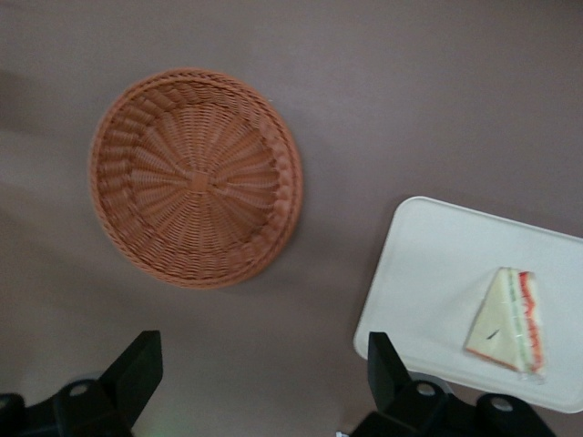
Using the gripper's own axes, the move from the fingertips to the reddish-brown wicker basket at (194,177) is 129 millimetres left, 59 millimetres up and 360 millimetres forward.
The separation between the fingertips and the cream tray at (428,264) measures 416 millimetres.
